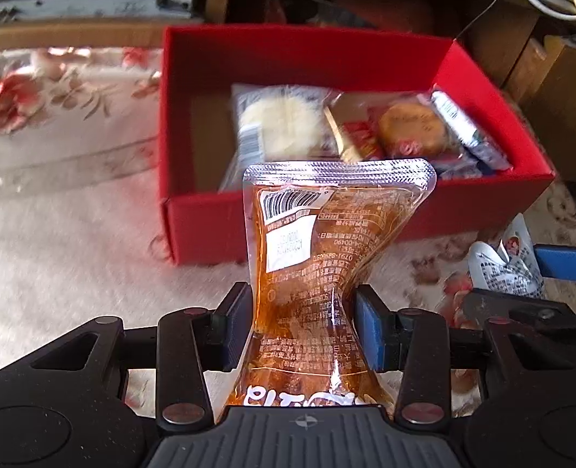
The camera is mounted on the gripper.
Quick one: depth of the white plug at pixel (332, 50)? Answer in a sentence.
No white plug in view, so I can't say.
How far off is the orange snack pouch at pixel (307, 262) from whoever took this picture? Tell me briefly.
About 147 mm.
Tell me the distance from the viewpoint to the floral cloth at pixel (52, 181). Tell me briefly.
Depth: 270 mm.
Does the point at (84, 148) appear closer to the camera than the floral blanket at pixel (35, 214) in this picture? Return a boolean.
False
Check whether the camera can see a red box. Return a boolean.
True
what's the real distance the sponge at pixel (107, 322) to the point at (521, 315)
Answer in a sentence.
The camera can't see the sponge from here.
